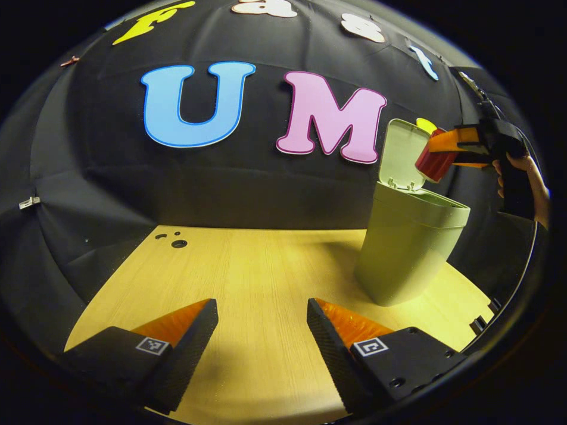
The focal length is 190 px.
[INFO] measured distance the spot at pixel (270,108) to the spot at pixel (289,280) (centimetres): 53.2
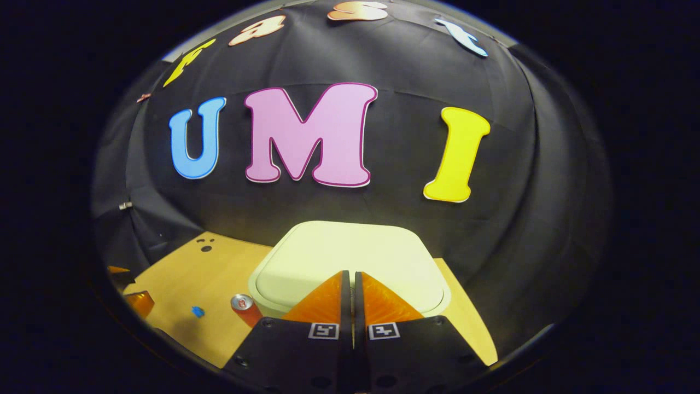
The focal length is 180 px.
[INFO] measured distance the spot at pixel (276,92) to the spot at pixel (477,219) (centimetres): 70.4
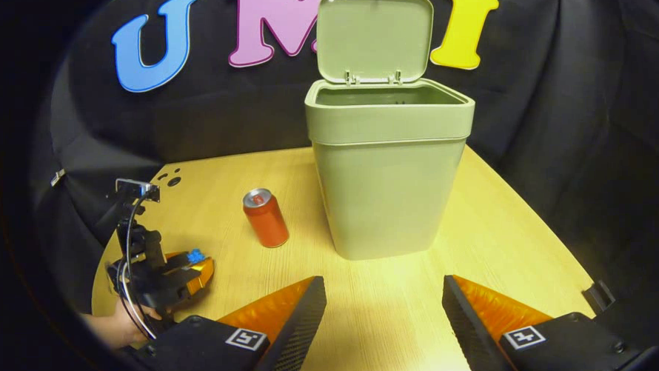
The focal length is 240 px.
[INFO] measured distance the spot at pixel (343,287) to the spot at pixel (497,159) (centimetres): 79.1
